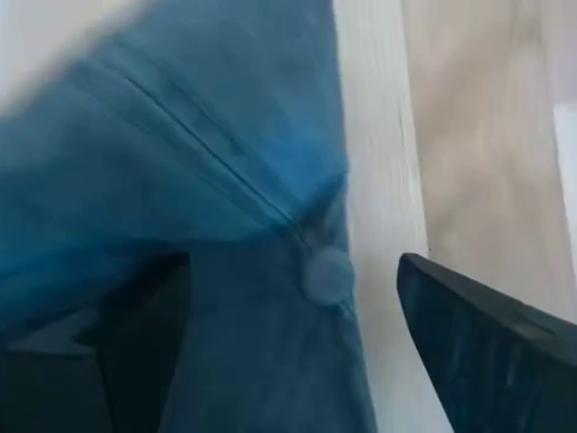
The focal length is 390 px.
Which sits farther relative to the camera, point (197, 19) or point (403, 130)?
point (403, 130)

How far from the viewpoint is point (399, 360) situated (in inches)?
5.11

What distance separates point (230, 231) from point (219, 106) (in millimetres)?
37

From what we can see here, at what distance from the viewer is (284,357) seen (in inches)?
4.78

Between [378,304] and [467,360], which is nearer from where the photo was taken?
[467,360]

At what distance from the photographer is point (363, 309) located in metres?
0.130

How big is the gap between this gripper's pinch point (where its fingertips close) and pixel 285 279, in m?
0.013

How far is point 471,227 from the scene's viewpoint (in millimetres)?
136

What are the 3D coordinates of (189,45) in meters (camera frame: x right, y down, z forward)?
(-0.028, -0.049, 0.109)

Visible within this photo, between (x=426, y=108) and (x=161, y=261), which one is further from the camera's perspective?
(x=426, y=108)

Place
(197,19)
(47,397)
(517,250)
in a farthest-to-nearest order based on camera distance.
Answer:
(517,250)
(197,19)
(47,397)

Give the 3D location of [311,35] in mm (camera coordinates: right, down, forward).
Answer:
(7, -56, 122)

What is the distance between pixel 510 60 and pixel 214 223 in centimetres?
11.8

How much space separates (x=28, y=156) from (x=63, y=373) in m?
0.074

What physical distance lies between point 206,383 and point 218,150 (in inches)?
2.77

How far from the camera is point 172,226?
0.368ft

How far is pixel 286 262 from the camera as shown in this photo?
12.2 centimetres

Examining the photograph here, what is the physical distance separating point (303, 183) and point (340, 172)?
0.046 feet

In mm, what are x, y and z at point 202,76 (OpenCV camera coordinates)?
(-25, -40, 110)

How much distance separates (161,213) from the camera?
0.363ft

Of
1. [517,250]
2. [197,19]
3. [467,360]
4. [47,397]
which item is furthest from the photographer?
[517,250]

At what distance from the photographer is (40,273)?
0.100 meters

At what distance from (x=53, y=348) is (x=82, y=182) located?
0.061 metres

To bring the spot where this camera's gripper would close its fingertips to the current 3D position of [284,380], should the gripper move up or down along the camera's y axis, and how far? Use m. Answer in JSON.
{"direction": "down", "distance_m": 0.032}

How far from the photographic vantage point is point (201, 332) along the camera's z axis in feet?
0.388

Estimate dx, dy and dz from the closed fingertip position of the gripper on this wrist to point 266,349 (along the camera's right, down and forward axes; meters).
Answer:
(-0.008, 0.023, 0.011)

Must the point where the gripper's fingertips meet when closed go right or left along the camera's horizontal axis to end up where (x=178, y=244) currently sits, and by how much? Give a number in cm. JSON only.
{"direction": "left", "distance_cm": 3.4}
